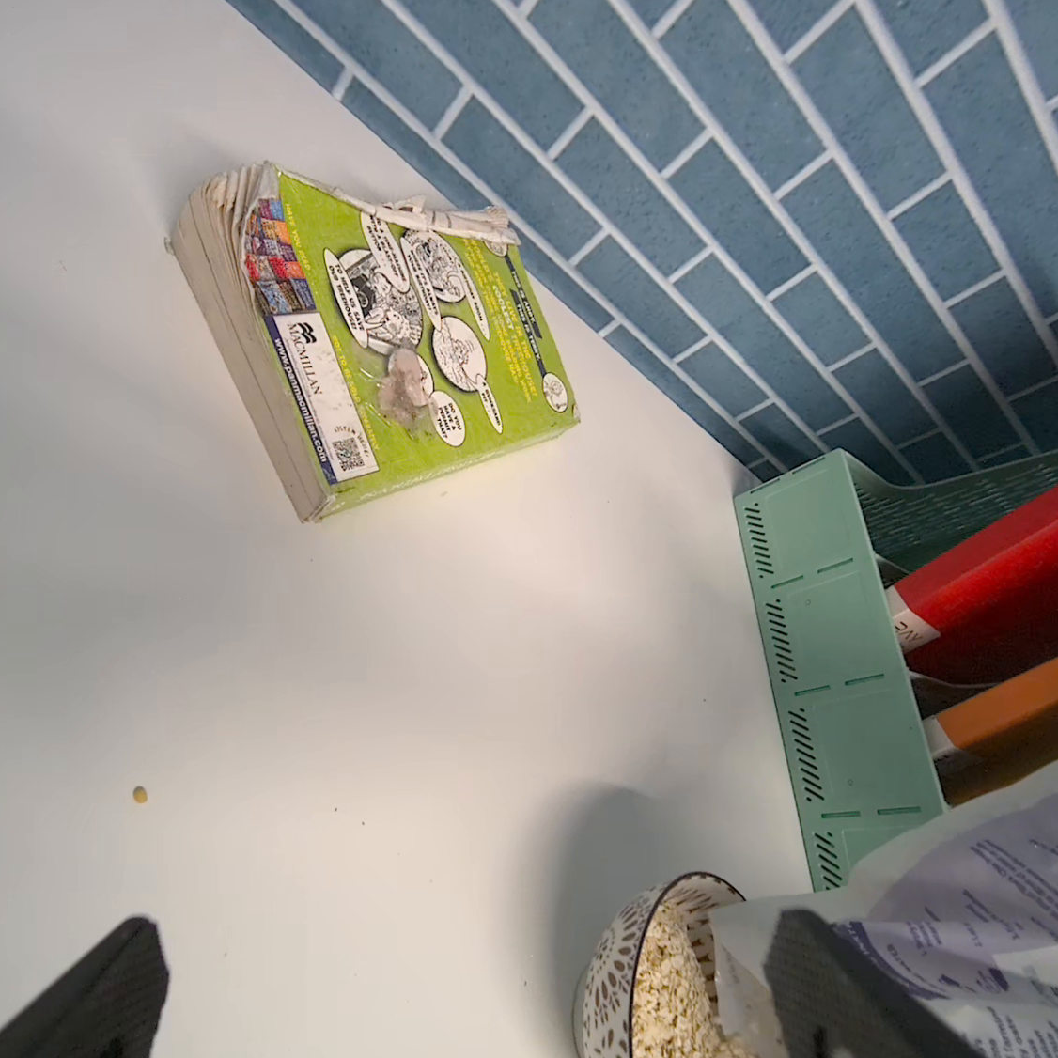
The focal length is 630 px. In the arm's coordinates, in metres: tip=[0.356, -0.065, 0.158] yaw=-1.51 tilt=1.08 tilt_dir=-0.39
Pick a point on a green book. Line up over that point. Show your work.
Green book: pixel (371, 307)
Spot straight below the gripper: (179, 910)
Offset right in the image ~ 0.026 m
Offset up in the image ~ 0.217 m
Image right, in the arm's axes = (cos(yaw), sin(yaw)) = (cos(-1.51), sin(-1.51)) = (0.061, -0.998)
Image up, in the arm's axes = (-sin(yaw), cos(yaw)) = (0.998, 0.061)
Move = offset right * image right + offset up * image up = 0.026 * (0.061, -0.998) + 0.217 * (0.998, 0.061) = (0.218, -0.013) m
Goal = tip + move = (0.356, -0.065) + (0.218, -0.013) = (0.574, -0.078) m
Length of the move = sqrt(0.218**2 + (-0.013)**2) = 0.218 m
Already lined up (within 0.02 m)? 0.218 >= 0.02, so no
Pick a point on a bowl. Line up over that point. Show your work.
Bowl: pixel (697, 891)
Spot straight below the gripper: (179, 910)
Offset right in the image ~ 0.201 m
Offset up in the image ~ 0.005 m
Image right, in the arm's axes = (cos(yaw), sin(yaw)) = (cos(-1.51), sin(-1.51)) = (0.061, -0.998)
Image up, in the arm's axes = (-sin(yaw), cos(yaw)) = (0.998, 0.061)
Move = offset right * image right + offset up * image up = 0.201 * (0.061, -0.998) + 0.005 * (0.998, 0.061) = (0.017, -0.200) m
Goal = tip + move = (0.356, -0.065) + (0.017, -0.200) = (0.373, -0.265) m
Length of the move = sqrt(0.017**2 + (-0.200)**2) = 0.201 m
Already lined up (within 0.02 m)? 0.201 >= 0.02, so no
